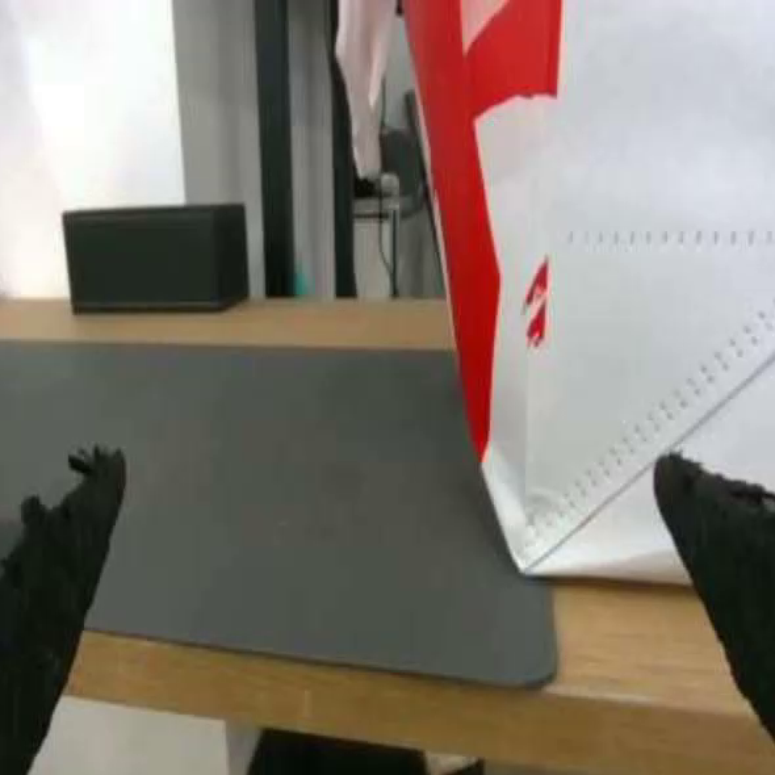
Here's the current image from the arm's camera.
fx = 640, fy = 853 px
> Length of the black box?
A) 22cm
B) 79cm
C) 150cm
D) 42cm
A) 22cm
